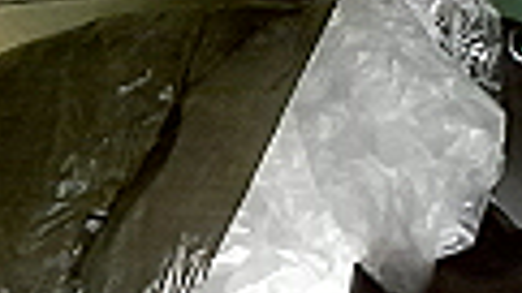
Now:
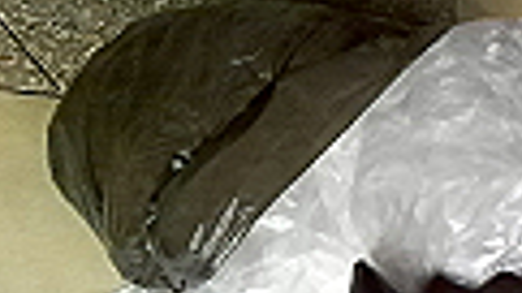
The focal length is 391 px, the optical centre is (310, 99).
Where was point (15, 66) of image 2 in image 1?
out of view
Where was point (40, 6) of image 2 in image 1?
out of view
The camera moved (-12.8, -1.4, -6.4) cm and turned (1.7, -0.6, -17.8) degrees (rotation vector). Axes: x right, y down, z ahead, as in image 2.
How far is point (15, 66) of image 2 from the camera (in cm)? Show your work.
In image 1: out of view, so can't triangulate
Depth ≈ 64.5 cm
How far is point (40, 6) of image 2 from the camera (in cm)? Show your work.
In image 1: out of view, so can't triangulate
Depth ≈ 66.4 cm
